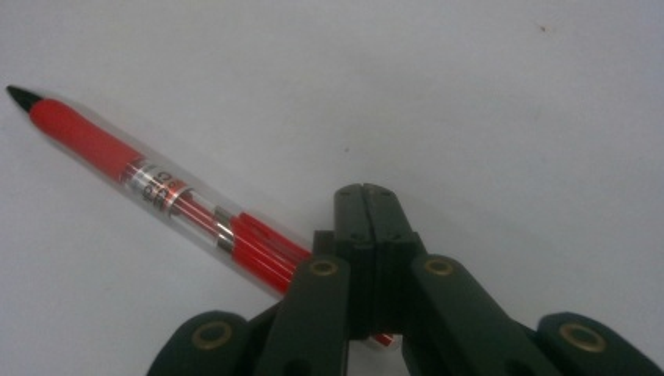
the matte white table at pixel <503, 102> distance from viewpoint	0.133 meters.
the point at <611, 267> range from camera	0.116 meters.
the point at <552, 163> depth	0.126 meters.
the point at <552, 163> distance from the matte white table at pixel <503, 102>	0.029 meters.
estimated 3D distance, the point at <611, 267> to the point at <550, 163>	0.041 meters.
